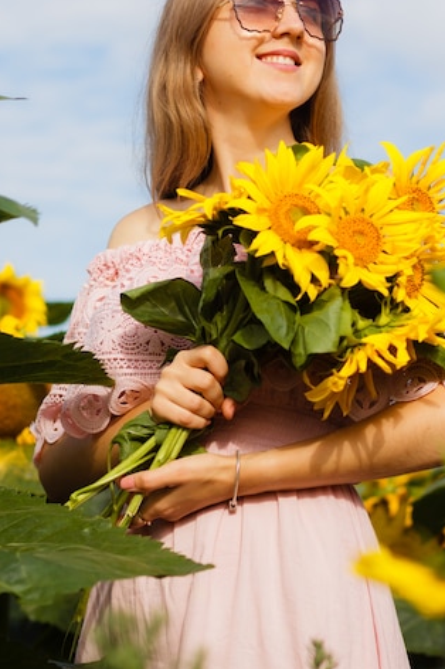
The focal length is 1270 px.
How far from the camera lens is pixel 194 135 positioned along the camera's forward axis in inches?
87.5

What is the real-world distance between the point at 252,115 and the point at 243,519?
2.39ft

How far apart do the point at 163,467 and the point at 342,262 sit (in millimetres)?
366

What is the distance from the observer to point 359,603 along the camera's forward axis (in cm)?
173

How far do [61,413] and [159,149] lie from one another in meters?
0.56

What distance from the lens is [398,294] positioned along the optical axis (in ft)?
5.10

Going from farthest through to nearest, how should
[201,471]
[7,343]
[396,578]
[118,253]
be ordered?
[118,253] → [201,471] → [7,343] → [396,578]

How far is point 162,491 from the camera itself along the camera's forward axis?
1.72 metres

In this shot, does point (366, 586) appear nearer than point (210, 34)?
Yes

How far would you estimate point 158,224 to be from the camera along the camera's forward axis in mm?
2153

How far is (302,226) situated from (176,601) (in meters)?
0.57

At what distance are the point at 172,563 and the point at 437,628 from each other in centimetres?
169

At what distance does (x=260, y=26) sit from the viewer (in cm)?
211

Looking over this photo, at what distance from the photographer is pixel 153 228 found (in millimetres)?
2145

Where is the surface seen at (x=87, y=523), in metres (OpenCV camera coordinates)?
(-0.13, 0.18, 1.19)

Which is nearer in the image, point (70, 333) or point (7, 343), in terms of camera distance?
point (7, 343)

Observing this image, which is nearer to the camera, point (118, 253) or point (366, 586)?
point (366, 586)

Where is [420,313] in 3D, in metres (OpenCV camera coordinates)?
(0.24, -0.03, 1.54)

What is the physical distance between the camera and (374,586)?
177 cm

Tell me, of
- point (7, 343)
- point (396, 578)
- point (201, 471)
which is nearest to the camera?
point (396, 578)

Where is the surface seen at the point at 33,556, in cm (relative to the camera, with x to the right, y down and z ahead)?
(-17, 20, 112)

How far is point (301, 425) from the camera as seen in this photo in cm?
185

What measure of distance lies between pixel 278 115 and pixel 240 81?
0.28 feet
